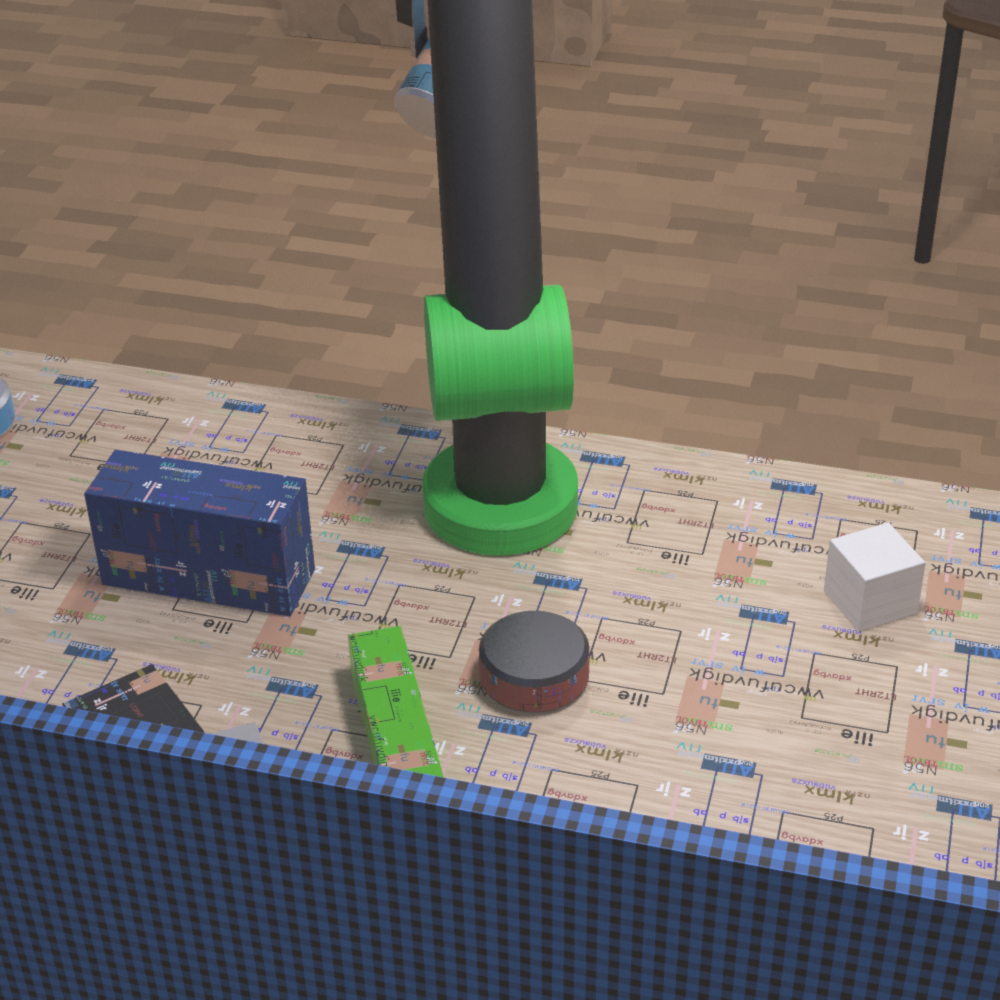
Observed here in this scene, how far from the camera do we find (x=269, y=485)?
1.50m

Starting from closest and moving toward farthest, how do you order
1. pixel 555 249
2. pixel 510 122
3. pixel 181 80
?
pixel 510 122, pixel 555 249, pixel 181 80

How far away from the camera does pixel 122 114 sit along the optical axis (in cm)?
369.9

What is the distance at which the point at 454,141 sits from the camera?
4.677ft

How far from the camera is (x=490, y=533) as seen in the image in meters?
1.56

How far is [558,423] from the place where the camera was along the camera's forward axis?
9.444 ft

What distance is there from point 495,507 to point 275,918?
54.7 centimetres

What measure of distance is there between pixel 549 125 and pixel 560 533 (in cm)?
217.6

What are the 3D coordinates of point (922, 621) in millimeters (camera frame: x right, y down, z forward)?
(338, 97, 1509)

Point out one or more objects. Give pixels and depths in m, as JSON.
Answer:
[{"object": "box", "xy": [201, 531], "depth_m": 1.491}]

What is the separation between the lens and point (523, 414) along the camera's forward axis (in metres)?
1.53

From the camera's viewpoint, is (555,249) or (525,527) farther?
(555,249)

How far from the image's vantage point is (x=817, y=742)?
4.616ft

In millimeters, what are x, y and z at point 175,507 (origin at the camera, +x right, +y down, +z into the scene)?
(-255, 6, 1483)

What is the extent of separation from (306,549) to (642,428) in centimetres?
138.6

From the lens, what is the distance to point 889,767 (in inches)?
54.57

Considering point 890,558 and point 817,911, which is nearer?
point 817,911

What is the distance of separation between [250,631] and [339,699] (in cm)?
11.0
